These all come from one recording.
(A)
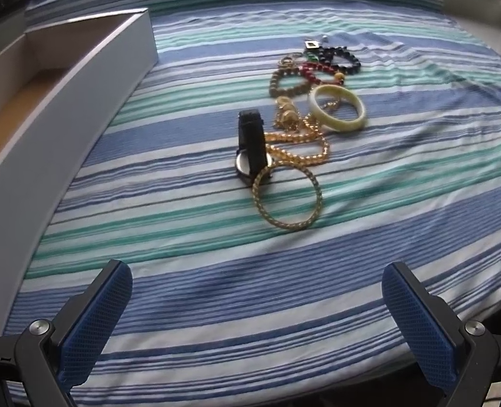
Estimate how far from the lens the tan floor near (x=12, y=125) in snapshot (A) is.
38 cm.
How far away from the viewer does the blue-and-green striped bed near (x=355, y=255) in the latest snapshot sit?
25 cm.
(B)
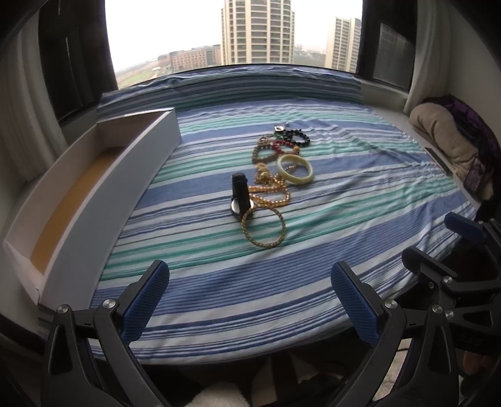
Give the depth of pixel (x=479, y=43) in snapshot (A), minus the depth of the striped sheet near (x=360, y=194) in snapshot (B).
20 cm.
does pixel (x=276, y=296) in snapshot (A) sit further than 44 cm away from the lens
No.
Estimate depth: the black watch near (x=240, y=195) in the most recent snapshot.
28 cm.
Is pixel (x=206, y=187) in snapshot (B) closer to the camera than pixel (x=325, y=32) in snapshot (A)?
Yes.
